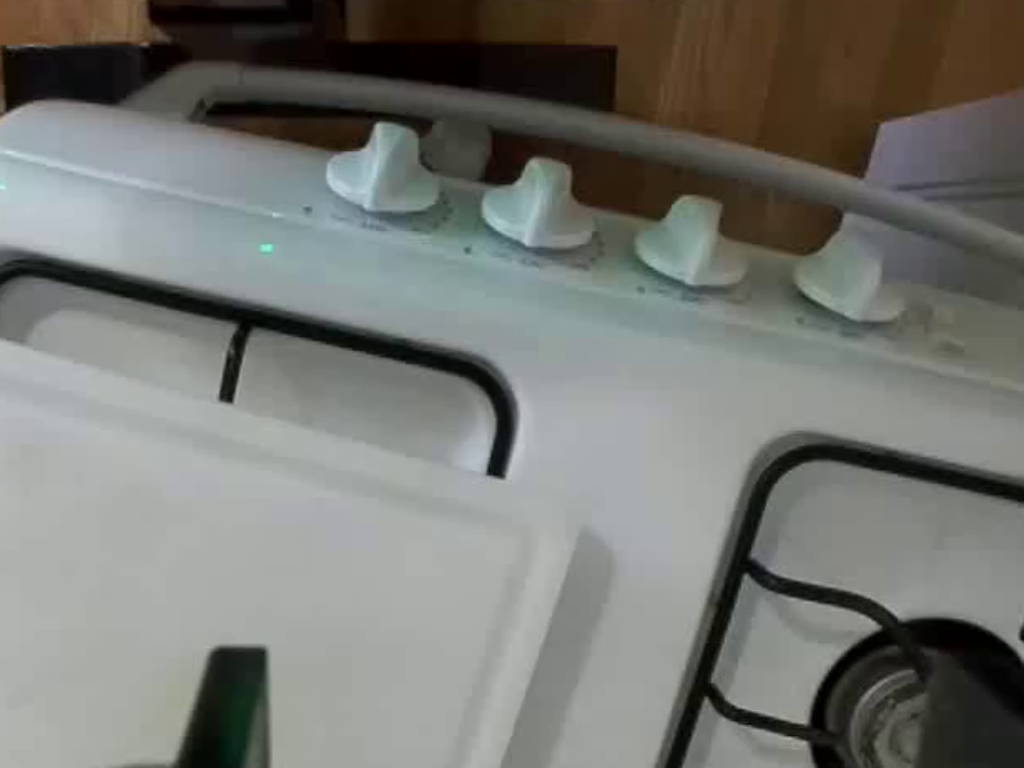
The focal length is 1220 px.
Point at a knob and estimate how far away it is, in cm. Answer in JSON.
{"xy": [532, 211], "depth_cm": 52.5}
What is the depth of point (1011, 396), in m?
0.494
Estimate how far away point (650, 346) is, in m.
0.493
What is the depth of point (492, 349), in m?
0.499
